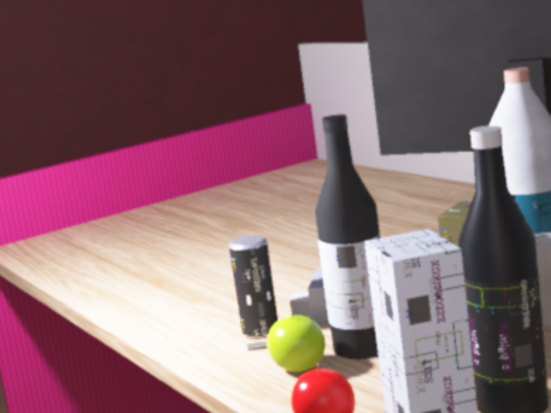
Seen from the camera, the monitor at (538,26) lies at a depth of 1.57 meters.
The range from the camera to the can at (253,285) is 1.31 meters.
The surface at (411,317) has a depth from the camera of 0.94 meters.
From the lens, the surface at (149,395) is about 2.25 meters away.
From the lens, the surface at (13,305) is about 2.03 meters away.
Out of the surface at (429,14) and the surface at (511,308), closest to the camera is the surface at (511,308).
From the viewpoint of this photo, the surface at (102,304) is 1.56 meters away.
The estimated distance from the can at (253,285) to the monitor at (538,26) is 0.65 meters.
